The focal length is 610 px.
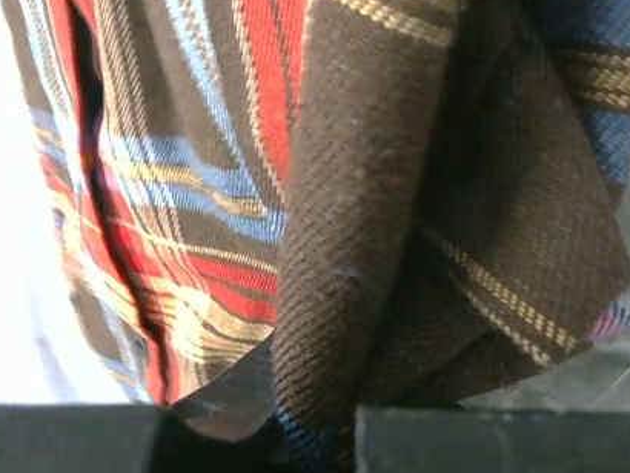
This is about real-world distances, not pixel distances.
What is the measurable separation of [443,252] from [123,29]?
9.5 centimetres

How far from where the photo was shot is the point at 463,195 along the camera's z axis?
0.081 metres

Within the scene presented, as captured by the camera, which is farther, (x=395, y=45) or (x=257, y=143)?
(x=257, y=143)

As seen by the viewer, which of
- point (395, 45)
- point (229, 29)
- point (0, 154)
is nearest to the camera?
point (395, 45)

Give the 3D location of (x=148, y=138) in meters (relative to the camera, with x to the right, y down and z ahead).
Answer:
(-0.040, -0.023, 0.147)

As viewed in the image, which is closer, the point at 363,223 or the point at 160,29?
the point at 363,223

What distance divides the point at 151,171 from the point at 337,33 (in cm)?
9.1

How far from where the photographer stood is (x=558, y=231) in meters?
0.075

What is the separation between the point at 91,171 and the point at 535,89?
5.40 inches

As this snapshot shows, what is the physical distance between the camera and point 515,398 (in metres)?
0.137

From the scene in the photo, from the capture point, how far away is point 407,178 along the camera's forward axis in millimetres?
74

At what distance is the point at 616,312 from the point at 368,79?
44 mm

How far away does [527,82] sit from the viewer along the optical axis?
0.076 meters

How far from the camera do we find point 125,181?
162mm

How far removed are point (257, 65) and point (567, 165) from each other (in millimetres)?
60

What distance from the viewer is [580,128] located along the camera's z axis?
2.96 inches

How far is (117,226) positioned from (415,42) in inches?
5.19

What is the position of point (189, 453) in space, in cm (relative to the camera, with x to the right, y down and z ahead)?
(-0.8, 1.5, 4.2)

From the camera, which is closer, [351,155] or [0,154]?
[351,155]

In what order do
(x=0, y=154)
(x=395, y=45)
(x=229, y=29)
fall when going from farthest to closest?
(x=0, y=154) → (x=229, y=29) → (x=395, y=45)

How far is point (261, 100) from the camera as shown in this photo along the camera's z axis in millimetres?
113

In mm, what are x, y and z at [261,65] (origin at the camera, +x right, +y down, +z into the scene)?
(-9, -31, 109)

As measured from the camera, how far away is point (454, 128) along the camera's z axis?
81 mm
